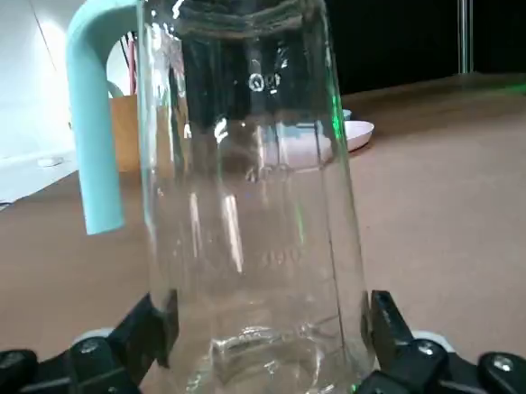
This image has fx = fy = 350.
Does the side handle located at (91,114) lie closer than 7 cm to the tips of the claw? no
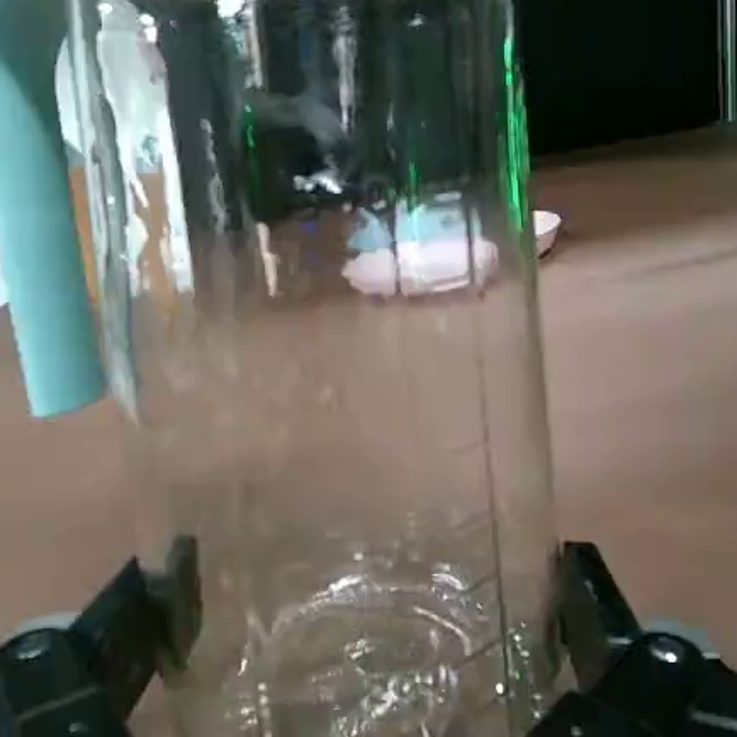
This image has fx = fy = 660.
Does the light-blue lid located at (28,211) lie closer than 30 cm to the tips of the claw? yes
